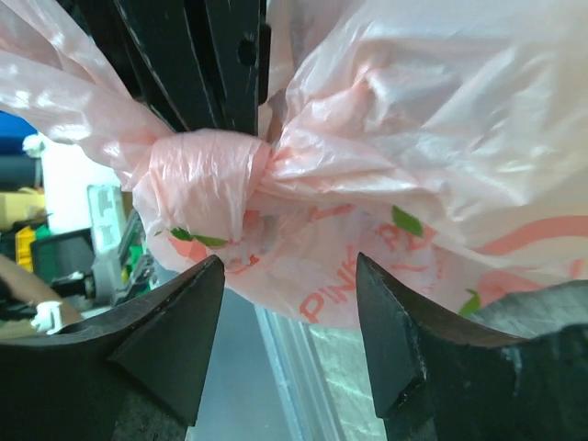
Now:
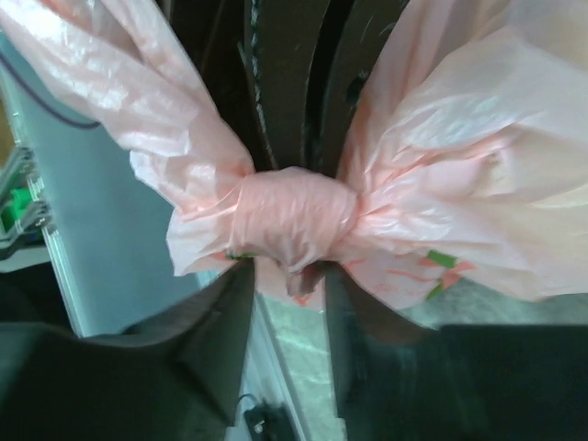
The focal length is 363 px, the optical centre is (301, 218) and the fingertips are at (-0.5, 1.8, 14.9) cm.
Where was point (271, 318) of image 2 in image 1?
[321, 360]
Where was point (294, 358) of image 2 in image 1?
[343, 404]
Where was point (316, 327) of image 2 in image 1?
[362, 369]
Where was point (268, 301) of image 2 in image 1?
[316, 340]
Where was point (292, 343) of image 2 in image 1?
[340, 387]
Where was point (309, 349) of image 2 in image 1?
[356, 394]
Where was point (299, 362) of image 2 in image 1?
[349, 409]
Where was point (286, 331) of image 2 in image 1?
[334, 373]
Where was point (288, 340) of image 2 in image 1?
[336, 384]
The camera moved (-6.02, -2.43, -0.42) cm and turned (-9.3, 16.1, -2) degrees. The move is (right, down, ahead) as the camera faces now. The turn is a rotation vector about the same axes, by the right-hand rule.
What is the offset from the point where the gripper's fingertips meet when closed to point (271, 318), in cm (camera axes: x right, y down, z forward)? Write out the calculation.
In image 1: (321, 360)
Lens distortion: small
Without the rotation = (321, 360) rotated by (9.3, -16.1, 2) degrees = (215, 297)
Shift in x = 215 - 271 = -56 px
Pixels from centre = 215 - 301 = -86 px
Depth = (focal length · move right - pixels from centre · move ahead) / shift = (363 · (-6.02) - (-86) · (-0.42)) / (-56) = (-2185.26 - 36.12) / (-56) = -2221.38 / (-56) = 39.7 cm
Right of the camera = (x - centre x) · depth / focal length = (271 - 301) · 39.7 / 363 = -3.3 cm
Down from the camera = (y - centre y) · depth / focal length = (318 - 218) · 39.7 / 363 = 10.9 cm
Offset = (right, down, depth) - fingertips = (-3.3, 10.9, 39.7) - (-0.5, 1.8, 14.9) = (-2.8, 9.1, 24.8) cm
Between the fingers? no
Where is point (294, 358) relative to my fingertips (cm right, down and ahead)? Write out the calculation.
In image 1: (343, 404)
Lens distortion: small
Without the rotation = (343, 404) rotated by (9.3, -16.1, 2) degrees = (235, 335)
Shift in x = 235 - 294 = -59 px
Pixels from centre = 235 - 301 = -66 px
Depth = (focal length · move right - pixels from centre · move ahead) / shift = (363 · (-6.02) - (-66) · (-0.42)) / (-59) = (-2185.26 - 27.72) / (-59) = -2212.98 / (-59) = 37.5 cm
Right of the camera = (x - centre x) · depth / focal length = (294 - 301) · 37.5 / 363 = -0.7 cm
Down from the camera = (y - centre y) · depth / focal length = (358 - 218) · 37.5 / 363 = 14.5 cm
Offset = (right, down, depth) - fingertips = (-0.7, 14.5, 37.5) - (-0.5, 1.8, 14.9) = (-0.2, 12.7, 22.6) cm
Between the fingers? no
